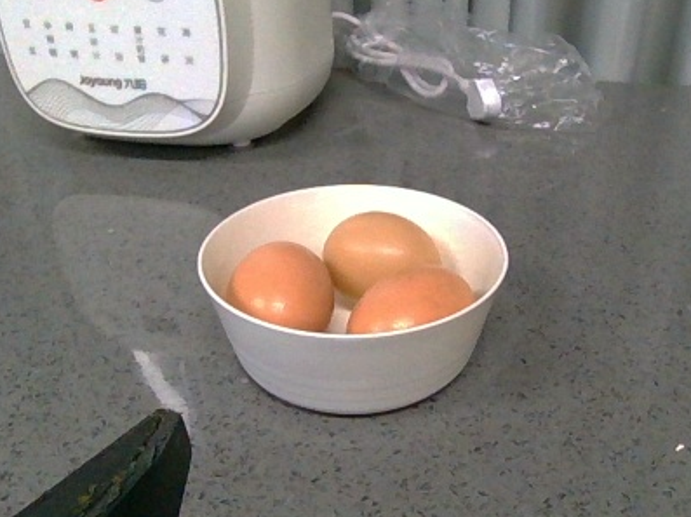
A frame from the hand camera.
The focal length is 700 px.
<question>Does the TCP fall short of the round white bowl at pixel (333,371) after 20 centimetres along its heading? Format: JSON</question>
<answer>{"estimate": false}</answer>
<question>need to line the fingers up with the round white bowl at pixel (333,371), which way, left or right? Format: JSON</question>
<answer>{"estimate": "left"}</answer>
